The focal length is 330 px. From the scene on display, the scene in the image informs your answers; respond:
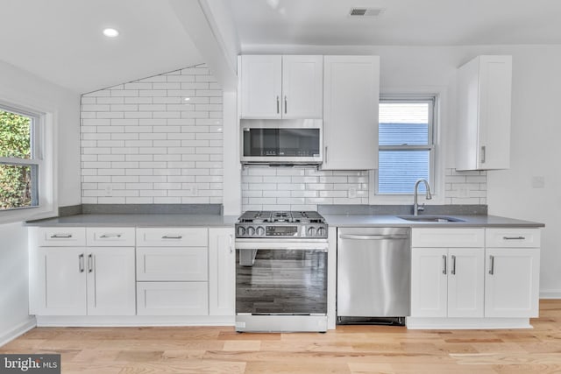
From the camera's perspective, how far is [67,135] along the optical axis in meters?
3.25

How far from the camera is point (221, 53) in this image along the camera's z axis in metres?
2.34

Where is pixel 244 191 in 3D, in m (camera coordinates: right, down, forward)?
(-0.37, 0.05, 3.48)

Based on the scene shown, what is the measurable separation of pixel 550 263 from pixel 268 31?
3677mm

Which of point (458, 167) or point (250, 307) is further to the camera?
point (458, 167)

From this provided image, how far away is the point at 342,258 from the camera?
2.78 m

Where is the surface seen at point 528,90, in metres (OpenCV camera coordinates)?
(2.53, -0.98, 3.41)

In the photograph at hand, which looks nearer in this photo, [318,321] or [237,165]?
[318,321]

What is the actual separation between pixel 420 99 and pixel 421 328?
2250mm

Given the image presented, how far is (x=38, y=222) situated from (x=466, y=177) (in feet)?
13.3

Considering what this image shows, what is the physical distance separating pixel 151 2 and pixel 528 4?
113 inches

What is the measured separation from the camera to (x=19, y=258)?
2.68m

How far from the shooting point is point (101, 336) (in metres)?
2.67

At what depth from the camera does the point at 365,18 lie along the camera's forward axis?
9.43 ft

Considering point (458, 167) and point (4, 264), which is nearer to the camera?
point (4, 264)

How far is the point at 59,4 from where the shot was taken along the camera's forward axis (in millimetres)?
2109

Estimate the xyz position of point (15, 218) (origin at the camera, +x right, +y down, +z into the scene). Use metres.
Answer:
(-2.14, 0.26, 2.71)

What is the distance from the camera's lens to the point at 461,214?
11.3 ft

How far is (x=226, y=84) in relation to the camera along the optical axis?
9.94ft

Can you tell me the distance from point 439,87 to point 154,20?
2.74 metres

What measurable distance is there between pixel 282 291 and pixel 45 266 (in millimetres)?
1972
